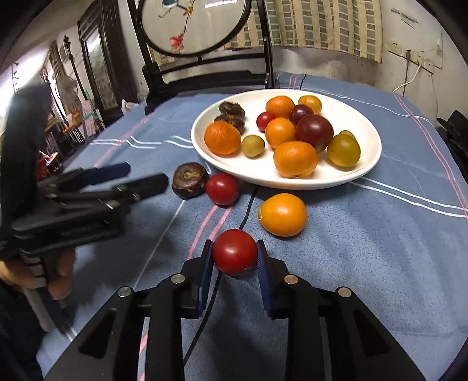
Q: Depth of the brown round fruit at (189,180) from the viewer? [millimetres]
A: 181
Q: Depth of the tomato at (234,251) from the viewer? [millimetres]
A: 107
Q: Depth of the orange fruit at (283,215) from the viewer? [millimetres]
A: 130
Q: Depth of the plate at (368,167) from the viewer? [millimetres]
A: 134
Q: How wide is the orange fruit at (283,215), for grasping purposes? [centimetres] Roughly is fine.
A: 4
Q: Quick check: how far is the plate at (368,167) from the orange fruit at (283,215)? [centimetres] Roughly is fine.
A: 10
